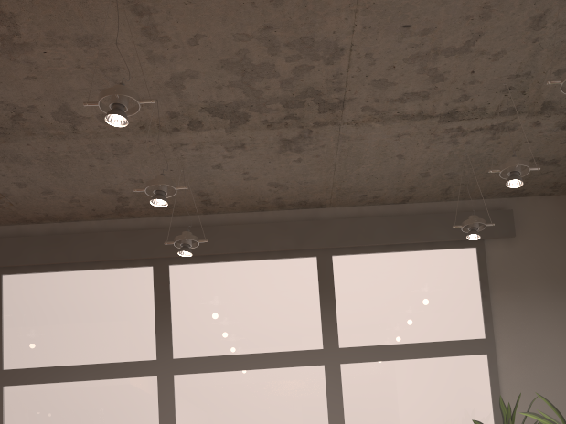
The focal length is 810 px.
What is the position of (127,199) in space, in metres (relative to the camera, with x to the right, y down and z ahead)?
(-0.91, -0.06, 4.85)

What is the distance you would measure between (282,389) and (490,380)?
1290mm

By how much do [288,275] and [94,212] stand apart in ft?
4.05

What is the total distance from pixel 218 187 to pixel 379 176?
3.04ft

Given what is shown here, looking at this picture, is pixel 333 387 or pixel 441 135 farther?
pixel 333 387

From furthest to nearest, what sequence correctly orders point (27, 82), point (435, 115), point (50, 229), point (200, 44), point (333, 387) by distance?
point (50, 229) → point (333, 387) → point (435, 115) → point (27, 82) → point (200, 44)

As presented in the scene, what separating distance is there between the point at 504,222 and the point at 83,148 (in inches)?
102

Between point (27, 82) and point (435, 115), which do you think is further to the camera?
point (435, 115)

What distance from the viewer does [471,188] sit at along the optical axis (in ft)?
16.4

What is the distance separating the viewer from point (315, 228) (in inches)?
201

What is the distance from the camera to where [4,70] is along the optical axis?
11.0ft

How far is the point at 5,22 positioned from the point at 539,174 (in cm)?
308

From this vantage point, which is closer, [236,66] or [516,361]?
[236,66]

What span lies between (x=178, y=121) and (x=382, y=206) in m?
1.77

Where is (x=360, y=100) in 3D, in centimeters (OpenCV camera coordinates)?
(36, -50, 376)

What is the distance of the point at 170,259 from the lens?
5091 millimetres

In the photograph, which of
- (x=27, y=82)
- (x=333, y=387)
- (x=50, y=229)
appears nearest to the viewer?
(x=27, y=82)

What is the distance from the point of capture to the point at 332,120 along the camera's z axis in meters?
3.95

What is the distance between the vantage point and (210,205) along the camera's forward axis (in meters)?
5.02

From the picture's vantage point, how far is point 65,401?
483 cm

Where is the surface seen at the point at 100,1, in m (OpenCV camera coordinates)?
(-0.62, -0.71, 2.95)

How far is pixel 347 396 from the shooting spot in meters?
4.82

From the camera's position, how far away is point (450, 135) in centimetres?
419
